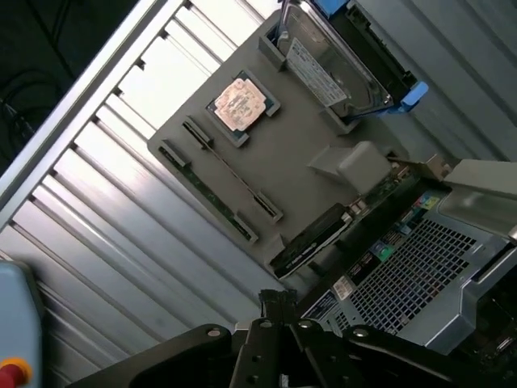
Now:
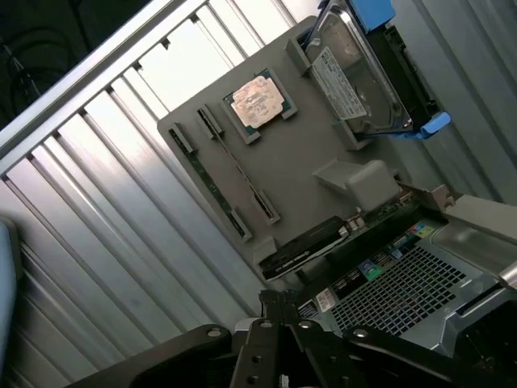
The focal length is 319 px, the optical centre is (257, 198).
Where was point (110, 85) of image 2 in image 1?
[95, 115]
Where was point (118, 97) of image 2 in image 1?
[105, 125]
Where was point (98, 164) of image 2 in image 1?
[98, 194]
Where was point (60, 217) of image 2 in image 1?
[70, 251]
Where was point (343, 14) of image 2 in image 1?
[302, 3]
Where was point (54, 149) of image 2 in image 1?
[53, 187]
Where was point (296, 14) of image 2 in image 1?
[263, 12]
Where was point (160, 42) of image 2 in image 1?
[135, 64]
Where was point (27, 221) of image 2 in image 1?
[40, 261]
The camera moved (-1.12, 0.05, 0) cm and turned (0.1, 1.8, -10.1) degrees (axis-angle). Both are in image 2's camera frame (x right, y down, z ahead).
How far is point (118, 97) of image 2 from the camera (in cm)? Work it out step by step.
In image 1: (105, 125)
Lens distortion: small
With the camera's turn undone = (105, 125) rotated by (-0.1, -1.8, 10.1) degrees = (108, 98)
Parallax in x = 108 − 118 = -10 px
Pixels from centre = 108 − 257 = -149 px
Depth = (focal length × move right − pixels from centre × move ahead) ÷ parallax = (319 × (-1.12) − (-149) × 0) ÷ (-10) = (-357.28 − 0) ÷ (-10) = -357.28 ÷ (-10) = 35.7 cm
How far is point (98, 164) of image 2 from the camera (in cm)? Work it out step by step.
In image 1: (98, 194)
Lens distortion: small
With the camera's turn undone = (98, 194) rotated by (-0.1, -1.8, 10.1) degrees = (89, 165)
Parallax in x = 89 − 98 = -9 px, too small to triangulate
Estimated depth ≈ 36.1 cm
